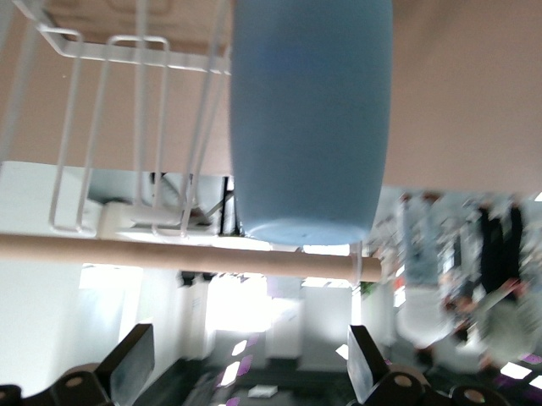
Tell me the distance from the camera to the surface at (361, 34). In mm, please. Leave out the unit.
Answer:
125
Looking at this photo, what's the depth of the cup at pixel (308, 118)? In mm, please. Leave out the unit.
Answer:
119
How much distance separates the camera from the wooden dowel at pixel (169, 254)? In mm, please. Leave out the unit.
Answer:
167
